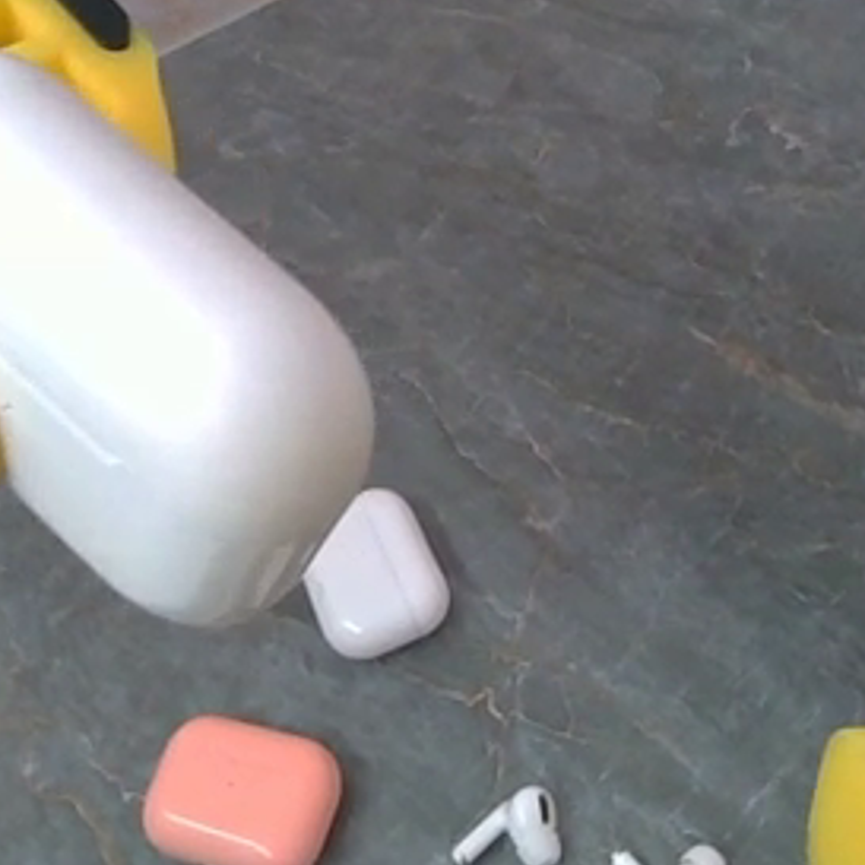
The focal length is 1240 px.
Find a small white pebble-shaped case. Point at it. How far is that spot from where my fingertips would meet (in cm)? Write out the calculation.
Where the fingertips would meet: at (378, 788), depth ≈ 9.3 cm
Small white pebble-shaped case: at (378, 594), depth ≈ 41.4 cm
Ahead = object depth − fingertip depth = 41.4 − 9.3 = 32.1 cm
Right of the fingertips ≈ 0.1 cm
Down from the fingertips ≈ 5.6 cm
Distance = √(ahead² + right² + down²) = √(32.1² + 0.1² + 5.6²) = 32.6 cm
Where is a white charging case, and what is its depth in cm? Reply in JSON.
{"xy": [182, 403], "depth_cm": 10.3}
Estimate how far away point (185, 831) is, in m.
0.38
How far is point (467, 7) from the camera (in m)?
0.67
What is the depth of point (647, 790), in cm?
36.7
